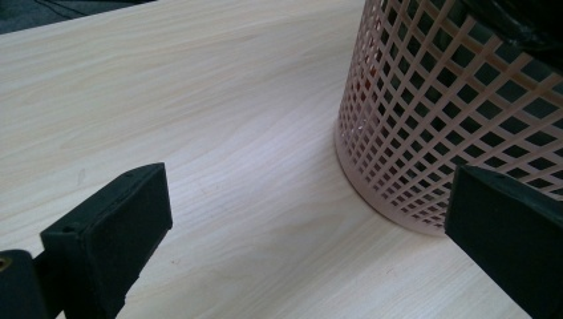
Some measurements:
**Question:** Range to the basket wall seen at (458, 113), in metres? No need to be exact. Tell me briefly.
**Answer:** The basket wall seen at (458, 113) is at a depth of 0.13 metres.

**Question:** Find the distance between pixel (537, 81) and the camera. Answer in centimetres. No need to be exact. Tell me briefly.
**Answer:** The depth of pixel (537, 81) is 10 centimetres.

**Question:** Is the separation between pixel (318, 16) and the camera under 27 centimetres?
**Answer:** no

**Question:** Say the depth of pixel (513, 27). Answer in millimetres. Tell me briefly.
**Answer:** The z-distance from the camera to pixel (513, 27) is 85 millimetres.

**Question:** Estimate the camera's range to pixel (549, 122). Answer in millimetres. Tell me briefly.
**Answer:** Pixel (549, 122) sits 110 millimetres from the camera.

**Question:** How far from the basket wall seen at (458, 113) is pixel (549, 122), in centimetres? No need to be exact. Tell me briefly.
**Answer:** Measured point to point, pixel (549, 122) and the basket wall seen at (458, 113) are 3 centimetres apart.

